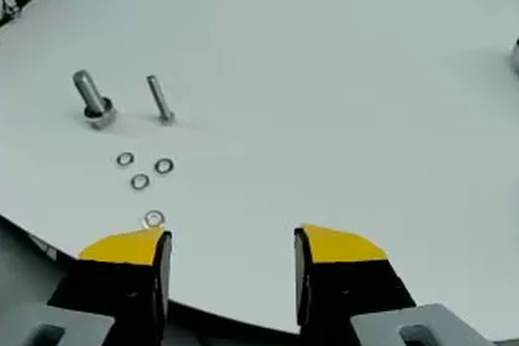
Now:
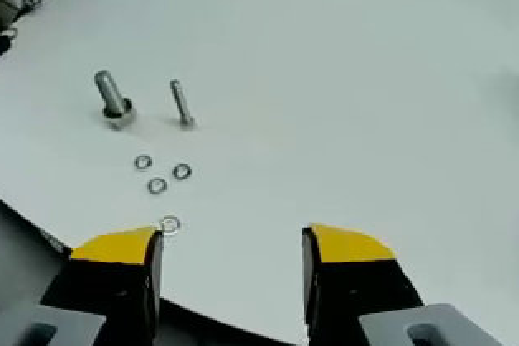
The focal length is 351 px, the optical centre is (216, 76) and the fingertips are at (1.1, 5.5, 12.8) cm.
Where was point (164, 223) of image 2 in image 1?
[149, 218]
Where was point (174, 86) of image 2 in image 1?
[151, 81]
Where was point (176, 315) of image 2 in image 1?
[177, 313]
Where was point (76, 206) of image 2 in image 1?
[64, 209]
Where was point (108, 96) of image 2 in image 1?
[87, 96]
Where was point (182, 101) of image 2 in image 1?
[160, 96]
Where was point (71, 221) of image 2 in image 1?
[58, 222]
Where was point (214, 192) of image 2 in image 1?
[199, 188]
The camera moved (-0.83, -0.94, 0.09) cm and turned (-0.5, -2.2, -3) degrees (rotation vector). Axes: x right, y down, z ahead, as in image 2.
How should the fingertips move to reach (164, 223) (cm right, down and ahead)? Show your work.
Match in image 1: (149, 218)
Lens distortion: too large to triangulate
Estimated depth: about 28.5 cm
Right of the camera: about -4.5 cm
Down from the camera: about 12.9 cm
From the fingertips = (right, down, depth) - fingertips = (-4.5, 12.9, 28.5) - (1.1, 5.5, 12.8) = (-5.6, 7.4, 15.7) cm
Between the fingers? no
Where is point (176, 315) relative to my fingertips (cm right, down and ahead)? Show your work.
Match in image 1: (177, 313)
Lens distortion: too large to triangulate
Estimated depth: about 23.0 cm
Right of the camera: about -3.2 cm
Down from the camera: about 19.0 cm
From the fingertips = (right, down, depth) - fingertips = (-3.2, 19.0, 23.0) - (1.1, 5.5, 12.8) = (-4.3, 13.5, 10.2) cm
Between the fingers? no
